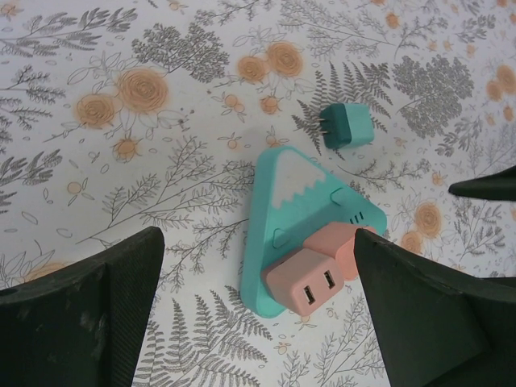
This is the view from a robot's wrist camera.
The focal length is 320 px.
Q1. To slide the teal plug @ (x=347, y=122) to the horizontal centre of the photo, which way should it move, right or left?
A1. Left

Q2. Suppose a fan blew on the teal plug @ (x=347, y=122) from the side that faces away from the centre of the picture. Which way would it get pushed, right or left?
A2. Left

